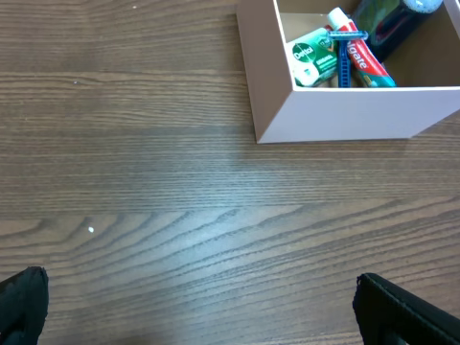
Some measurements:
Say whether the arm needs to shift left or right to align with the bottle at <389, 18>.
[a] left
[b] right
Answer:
[b]
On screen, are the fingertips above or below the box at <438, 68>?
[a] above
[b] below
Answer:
[b]
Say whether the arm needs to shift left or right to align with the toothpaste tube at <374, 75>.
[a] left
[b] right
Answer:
[b]
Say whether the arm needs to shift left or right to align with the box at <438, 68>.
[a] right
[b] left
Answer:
[a]
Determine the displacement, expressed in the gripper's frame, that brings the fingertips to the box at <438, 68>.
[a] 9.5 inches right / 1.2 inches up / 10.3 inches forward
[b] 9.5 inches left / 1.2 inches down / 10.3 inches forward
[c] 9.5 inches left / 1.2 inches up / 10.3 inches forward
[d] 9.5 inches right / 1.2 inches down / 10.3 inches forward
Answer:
[a]
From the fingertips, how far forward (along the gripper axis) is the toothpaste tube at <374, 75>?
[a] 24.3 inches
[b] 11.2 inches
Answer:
[b]
